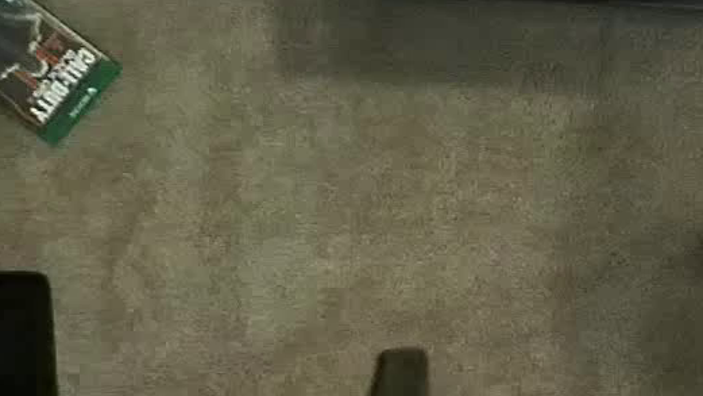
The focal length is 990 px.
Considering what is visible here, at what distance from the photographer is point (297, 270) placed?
4.078 ft

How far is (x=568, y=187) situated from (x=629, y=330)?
193 mm

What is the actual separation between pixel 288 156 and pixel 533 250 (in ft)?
1.052

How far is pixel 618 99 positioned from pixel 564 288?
241 mm

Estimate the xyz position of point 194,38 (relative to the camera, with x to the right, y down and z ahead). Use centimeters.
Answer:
(-18.1, -18.8, 126.2)

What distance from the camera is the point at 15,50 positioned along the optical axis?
49.26 inches

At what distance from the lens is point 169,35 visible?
1.266 metres

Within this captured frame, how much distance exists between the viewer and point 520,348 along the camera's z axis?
1.202 metres

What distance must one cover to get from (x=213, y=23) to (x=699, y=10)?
585mm

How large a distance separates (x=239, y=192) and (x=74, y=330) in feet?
0.871

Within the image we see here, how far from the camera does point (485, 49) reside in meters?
1.216

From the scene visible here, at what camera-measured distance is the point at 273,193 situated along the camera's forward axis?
49.14 inches

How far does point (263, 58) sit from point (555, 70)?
352 mm

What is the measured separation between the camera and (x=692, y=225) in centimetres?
117.7

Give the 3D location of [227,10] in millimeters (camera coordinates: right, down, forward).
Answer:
(-142, -221, 1257)

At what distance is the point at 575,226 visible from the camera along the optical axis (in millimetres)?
1197

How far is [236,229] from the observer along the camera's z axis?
125.4 cm

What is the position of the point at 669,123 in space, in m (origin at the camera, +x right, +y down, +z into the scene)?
(0.389, -0.093, 1.185)
